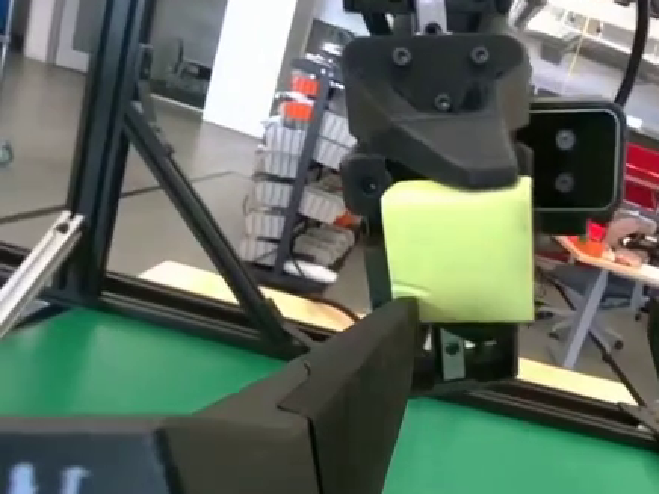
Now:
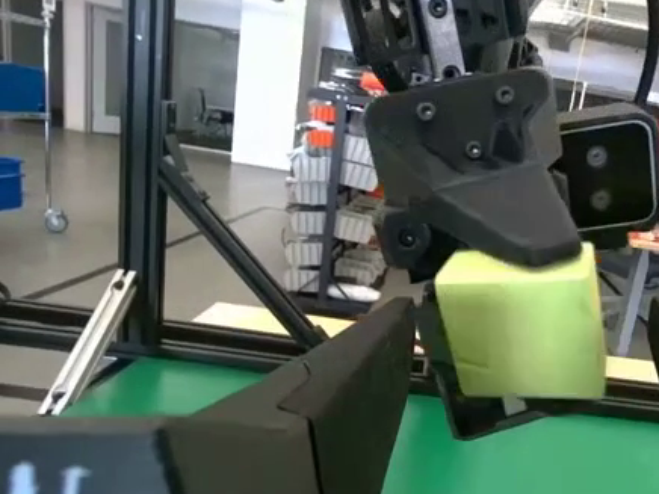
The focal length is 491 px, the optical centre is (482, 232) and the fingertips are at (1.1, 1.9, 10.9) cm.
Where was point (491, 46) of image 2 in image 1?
[478, 22]
